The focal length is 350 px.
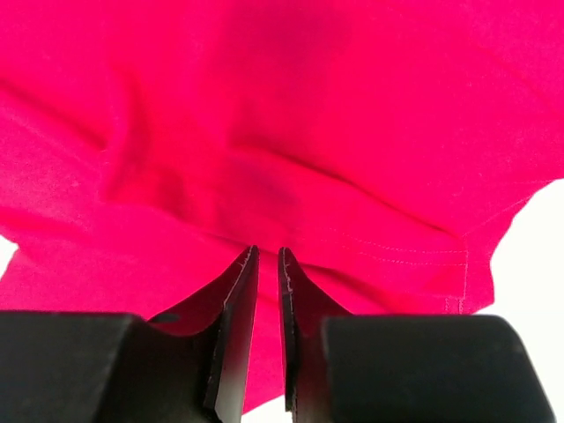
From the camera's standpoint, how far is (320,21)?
0.14 metres

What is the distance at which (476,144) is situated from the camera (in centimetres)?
15.3

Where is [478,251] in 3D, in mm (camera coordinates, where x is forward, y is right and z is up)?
(180, 103, -18)

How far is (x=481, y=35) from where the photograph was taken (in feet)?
0.44

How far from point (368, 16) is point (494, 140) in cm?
7.7

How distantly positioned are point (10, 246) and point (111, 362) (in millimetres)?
230

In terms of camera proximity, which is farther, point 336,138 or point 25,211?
point 25,211

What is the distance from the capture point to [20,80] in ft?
0.51

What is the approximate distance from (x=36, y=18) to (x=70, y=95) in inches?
1.22

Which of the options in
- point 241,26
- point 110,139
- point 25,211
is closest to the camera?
point 241,26

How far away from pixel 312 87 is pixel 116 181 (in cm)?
10.7

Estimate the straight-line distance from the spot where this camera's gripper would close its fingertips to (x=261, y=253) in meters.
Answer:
0.04

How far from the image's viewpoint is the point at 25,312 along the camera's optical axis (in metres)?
0.03

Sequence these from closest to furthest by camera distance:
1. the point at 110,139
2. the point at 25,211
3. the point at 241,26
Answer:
the point at 241,26, the point at 110,139, the point at 25,211

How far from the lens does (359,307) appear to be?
0.633 feet

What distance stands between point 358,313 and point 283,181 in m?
0.09

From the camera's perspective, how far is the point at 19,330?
0.106ft

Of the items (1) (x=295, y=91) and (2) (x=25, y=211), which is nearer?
(1) (x=295, y=91)

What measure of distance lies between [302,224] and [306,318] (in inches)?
4.08

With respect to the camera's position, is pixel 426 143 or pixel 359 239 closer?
pixel 426 143

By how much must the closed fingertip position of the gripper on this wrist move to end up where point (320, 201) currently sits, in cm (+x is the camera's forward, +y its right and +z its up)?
(2.2, 2.5, 2.4)

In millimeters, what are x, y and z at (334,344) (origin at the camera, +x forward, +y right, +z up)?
(31, 5, -12)

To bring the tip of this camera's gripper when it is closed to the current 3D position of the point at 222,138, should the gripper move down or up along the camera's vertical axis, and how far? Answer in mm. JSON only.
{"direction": "up", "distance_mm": 53}

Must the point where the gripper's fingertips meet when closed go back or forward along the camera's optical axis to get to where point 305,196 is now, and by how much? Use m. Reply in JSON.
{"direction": "forward", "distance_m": 0.021}

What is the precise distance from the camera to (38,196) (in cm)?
18.6

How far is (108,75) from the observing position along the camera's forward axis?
15.2 centimetres

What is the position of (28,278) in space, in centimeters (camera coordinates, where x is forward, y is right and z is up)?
(20.9, -15.6, -3.8)
